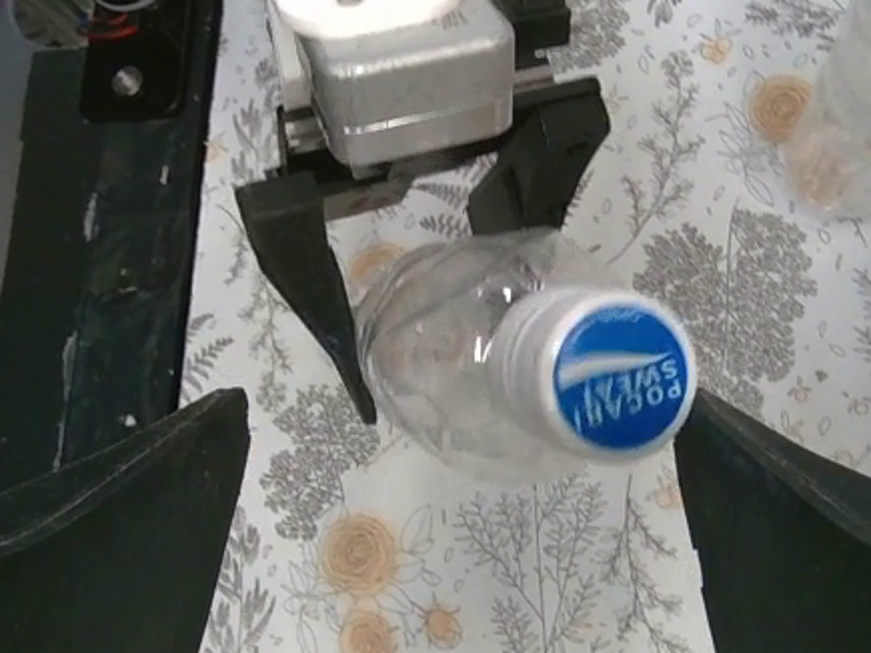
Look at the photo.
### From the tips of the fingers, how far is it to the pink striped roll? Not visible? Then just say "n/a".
n/a

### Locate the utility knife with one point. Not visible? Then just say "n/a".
n/a

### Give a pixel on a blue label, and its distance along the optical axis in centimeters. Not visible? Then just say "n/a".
(617,375), 13.1 cm

